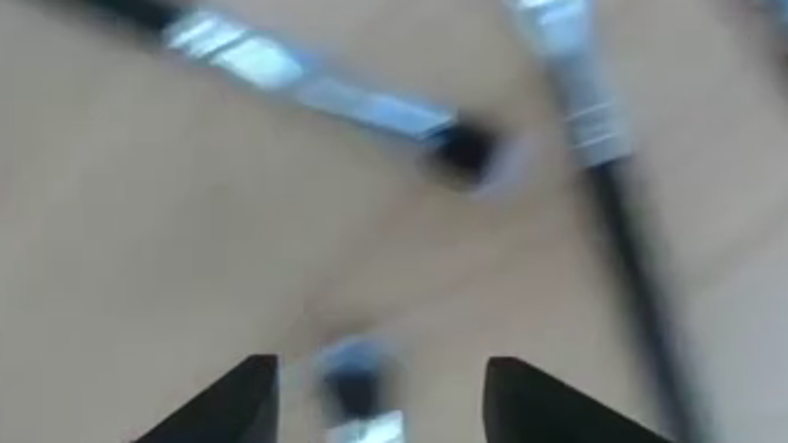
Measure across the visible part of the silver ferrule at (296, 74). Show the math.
Real span ~ 4.4 cm
Endpoints: (174, 23), (434, 133)
Span in the image = sqrt((434 - 174)**2 + (133 - 23)**2) = 282 px
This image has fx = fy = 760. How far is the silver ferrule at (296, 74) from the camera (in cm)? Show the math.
Distance from the camera = focal length * real span / span in the image = 760 * 4.4 / 282 = 11.9 cm
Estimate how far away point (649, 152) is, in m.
0.118
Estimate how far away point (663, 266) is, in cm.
12.3
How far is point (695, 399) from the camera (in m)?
0.130
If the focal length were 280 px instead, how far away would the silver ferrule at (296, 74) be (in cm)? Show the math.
Distance from the camera = focal length * real span / span in the image = 280 * 4.4 / 282 = 4.4 cm
